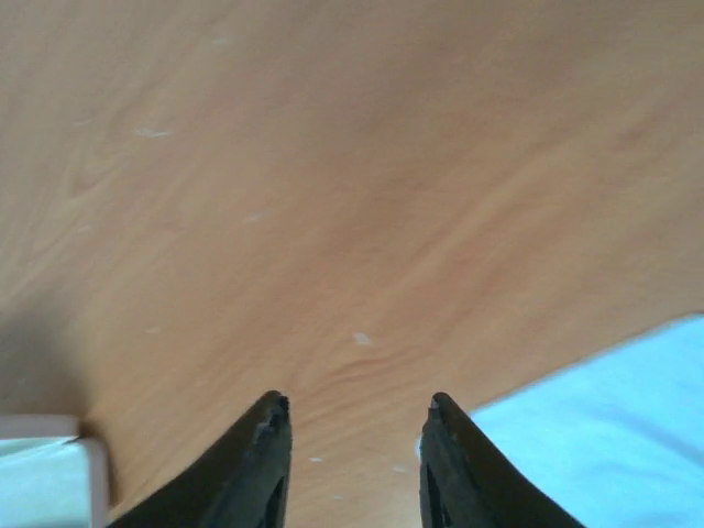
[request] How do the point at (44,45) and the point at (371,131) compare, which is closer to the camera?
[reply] point at (371,131)
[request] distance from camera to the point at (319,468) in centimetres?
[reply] 23.5
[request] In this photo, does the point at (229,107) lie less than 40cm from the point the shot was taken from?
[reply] yes
